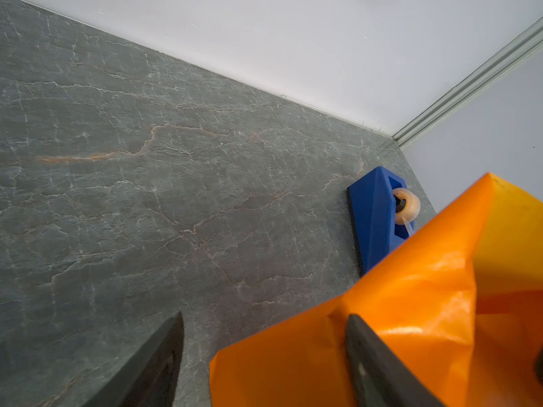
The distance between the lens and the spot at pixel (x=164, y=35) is 31.5 centimetres.
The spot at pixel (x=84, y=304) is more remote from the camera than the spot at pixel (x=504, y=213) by 5.4 centimetres.
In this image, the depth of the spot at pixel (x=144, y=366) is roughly 6.5 centimetres.
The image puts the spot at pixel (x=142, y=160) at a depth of 22.5 centimetres.
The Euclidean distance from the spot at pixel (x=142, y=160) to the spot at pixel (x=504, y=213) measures 26.3 centimetres.
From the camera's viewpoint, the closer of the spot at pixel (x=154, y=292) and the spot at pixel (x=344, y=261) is the spot at pixel (x=154, y=292).
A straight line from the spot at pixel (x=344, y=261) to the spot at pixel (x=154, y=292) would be 23.6 centimetres long.
